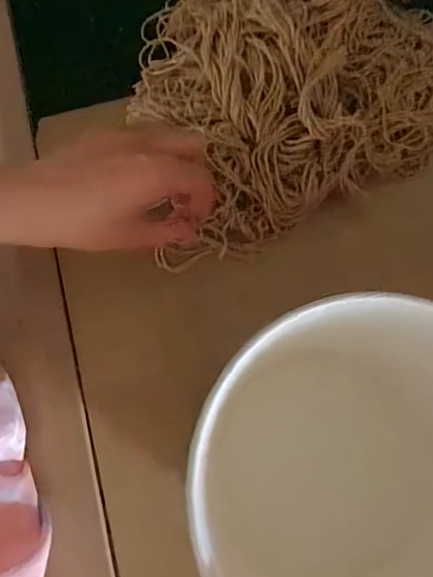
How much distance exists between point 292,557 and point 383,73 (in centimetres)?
32.7

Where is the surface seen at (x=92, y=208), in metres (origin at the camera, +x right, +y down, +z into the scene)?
(-0.069, -0.045, 0.284)

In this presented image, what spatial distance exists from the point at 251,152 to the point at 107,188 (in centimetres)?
12.0

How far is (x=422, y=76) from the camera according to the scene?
0.38 m

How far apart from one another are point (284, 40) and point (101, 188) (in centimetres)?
17.3

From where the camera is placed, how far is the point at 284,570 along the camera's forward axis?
32.4cm

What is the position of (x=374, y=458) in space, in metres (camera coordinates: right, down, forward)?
(0.094, 0.101, 0.338)

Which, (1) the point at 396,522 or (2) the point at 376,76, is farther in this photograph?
(2) the point at 376,76

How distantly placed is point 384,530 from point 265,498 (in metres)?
0.07

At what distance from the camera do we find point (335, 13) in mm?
370

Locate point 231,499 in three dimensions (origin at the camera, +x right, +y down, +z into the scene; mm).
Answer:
(8, 128, 340)

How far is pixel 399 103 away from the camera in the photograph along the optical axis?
0.38 m

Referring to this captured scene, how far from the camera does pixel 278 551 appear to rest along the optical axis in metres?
0.33

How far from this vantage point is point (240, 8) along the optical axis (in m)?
0.37

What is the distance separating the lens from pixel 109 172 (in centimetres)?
28.0

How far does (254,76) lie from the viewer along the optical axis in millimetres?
355

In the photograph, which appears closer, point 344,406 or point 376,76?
point 344,406

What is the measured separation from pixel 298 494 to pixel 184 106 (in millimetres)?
275

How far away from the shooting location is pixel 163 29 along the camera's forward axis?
0.40m

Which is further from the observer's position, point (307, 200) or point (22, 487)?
point (307, 200)
